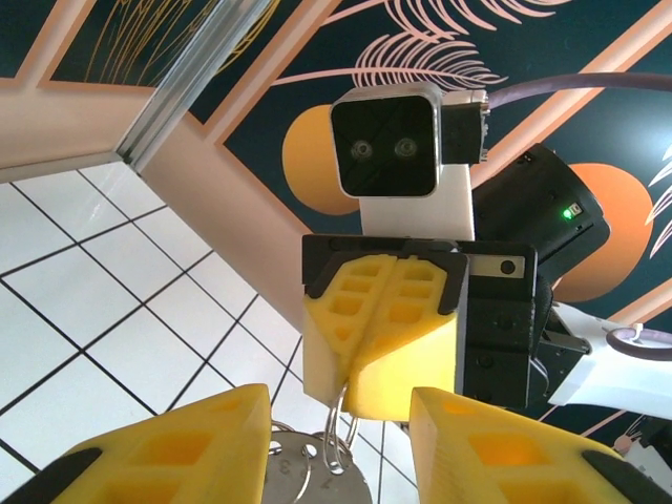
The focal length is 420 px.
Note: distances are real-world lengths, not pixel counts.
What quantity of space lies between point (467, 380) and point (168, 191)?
681mm

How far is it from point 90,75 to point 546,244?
52.4 cm

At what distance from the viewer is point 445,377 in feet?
0.40

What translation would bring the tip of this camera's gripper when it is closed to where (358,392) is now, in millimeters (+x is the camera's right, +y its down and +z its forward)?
(5, 2, 15)

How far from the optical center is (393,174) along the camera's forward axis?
0.570 ft

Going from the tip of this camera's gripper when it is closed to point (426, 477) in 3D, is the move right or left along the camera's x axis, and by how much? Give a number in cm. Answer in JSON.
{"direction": "right", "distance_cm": 1.7}

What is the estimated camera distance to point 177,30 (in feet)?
1.83

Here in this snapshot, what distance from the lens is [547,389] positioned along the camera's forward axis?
0.912 ft

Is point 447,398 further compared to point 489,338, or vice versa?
point 489,338

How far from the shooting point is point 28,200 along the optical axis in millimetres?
463

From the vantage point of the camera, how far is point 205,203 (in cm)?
73.3

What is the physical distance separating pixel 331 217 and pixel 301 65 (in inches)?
9.56

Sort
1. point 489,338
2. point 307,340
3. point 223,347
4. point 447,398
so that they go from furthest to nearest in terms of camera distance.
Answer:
1. point 223,347
2. point 489,338
3. point 307,340
4. point 447,398

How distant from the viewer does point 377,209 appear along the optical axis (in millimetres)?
194

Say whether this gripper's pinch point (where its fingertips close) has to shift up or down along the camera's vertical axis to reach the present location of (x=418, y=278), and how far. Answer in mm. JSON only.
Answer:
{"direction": "up", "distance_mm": 26}

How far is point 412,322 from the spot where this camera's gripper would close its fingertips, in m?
0.04

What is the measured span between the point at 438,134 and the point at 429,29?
1.694ft

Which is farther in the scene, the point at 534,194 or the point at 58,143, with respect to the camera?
the point at 58,143

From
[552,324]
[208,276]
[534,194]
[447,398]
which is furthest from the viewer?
[208,276]

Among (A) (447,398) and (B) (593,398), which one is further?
(B) (593,398)

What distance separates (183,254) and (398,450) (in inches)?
18.06

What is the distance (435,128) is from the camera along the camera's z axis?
15.9 cm

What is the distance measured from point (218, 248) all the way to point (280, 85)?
0.999ft

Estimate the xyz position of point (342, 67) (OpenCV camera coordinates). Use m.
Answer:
(0.013, -0.281, 0.624)

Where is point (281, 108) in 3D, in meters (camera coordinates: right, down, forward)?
(-0.083, -0.231, 0.658)

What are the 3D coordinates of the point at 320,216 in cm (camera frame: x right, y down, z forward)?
(-2.2, -6.4, 71.0)

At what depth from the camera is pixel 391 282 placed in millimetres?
144
